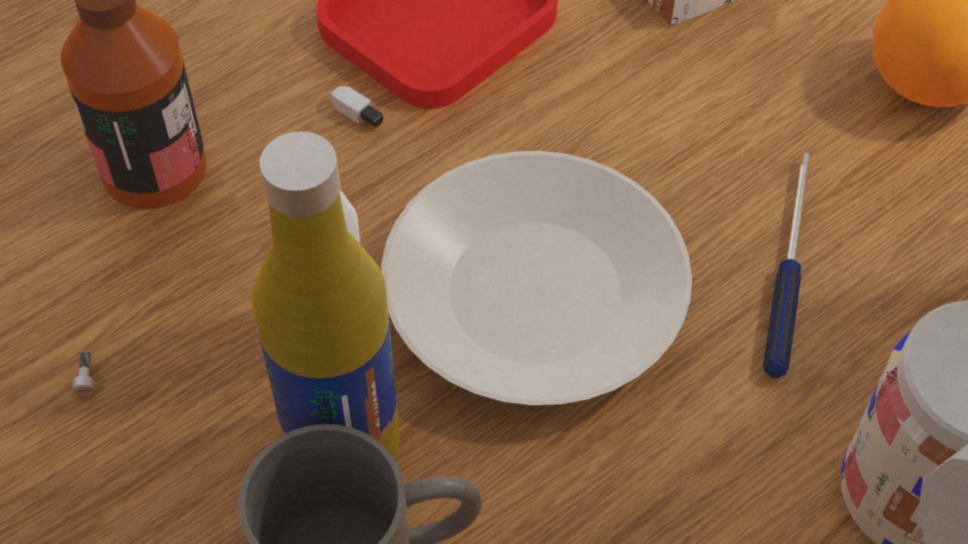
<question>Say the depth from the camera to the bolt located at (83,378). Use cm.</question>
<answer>It's 74.8 cm away.</answer>
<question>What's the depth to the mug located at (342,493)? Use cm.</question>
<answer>About 70.3 cm.</answer>
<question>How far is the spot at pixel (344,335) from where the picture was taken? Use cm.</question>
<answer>Approximately 60.9 cm.</answer>
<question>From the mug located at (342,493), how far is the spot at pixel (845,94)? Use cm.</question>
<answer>The distance is about 41.4 cm.</answer>
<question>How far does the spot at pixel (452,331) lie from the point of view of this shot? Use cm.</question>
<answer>77.2 cm from the camera.</answer>
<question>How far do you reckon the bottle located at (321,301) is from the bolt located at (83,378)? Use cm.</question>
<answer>Around 21.5 cm, point to point.</answer>
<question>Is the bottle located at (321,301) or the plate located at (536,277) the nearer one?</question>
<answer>Going with the bottle.</answer>
